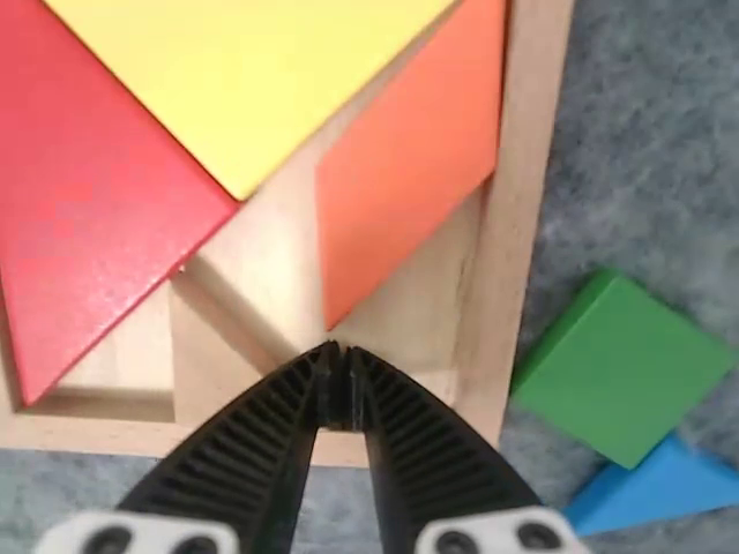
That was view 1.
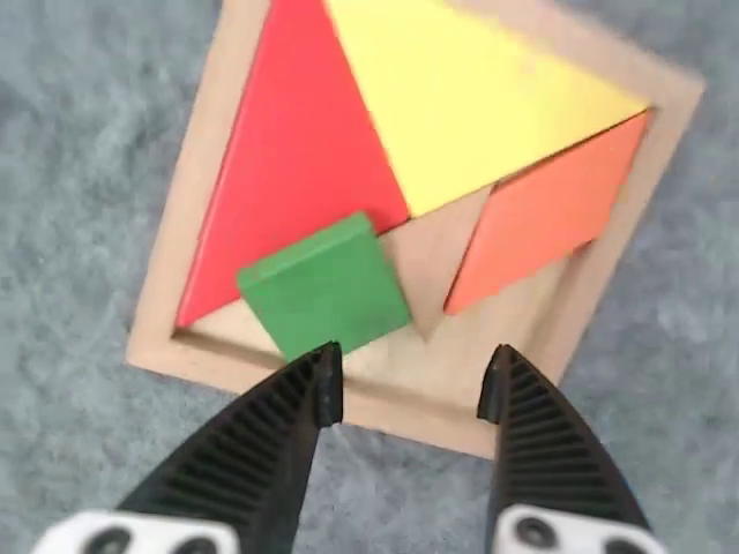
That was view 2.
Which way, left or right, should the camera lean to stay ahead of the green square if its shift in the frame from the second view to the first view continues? right
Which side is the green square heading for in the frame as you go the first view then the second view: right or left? left
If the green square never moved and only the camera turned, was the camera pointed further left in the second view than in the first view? no
